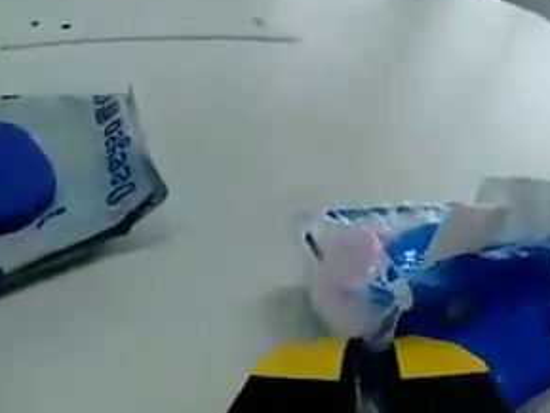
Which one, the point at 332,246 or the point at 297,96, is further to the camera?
the point at 297,96

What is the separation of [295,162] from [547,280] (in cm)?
16.2

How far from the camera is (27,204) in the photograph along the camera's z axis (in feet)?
0.550

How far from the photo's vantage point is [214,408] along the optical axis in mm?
143

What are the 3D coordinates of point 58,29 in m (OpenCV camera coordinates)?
(-0.201, -0.146, 0.295)

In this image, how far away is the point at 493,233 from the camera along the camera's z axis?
0.475 ft

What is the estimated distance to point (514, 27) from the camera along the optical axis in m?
0.846

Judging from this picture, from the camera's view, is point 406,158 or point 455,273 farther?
point 406,158

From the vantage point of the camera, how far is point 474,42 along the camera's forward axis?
578 mm

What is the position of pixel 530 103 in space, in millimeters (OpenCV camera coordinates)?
(346, -138, 459)

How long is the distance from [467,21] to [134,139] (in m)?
0.740

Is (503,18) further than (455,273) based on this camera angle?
Yes

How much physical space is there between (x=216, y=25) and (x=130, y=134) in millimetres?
213

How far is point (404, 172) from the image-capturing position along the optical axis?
275mm

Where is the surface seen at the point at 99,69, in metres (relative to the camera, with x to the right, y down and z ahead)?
(-0.136, -0.097, 0.271)

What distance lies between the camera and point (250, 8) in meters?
0.414

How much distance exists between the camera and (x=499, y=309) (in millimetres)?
138

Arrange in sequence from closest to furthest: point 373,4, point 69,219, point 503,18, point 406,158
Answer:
point 69,219 → point 406,158 → point 373,4 → point 503,18

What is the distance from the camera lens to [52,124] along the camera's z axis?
205mm

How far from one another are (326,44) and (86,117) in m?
0.268

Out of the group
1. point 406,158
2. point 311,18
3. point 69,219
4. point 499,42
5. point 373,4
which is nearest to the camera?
point 69,219

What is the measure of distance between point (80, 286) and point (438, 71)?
43.1 centimetres

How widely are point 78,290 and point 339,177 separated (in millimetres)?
168
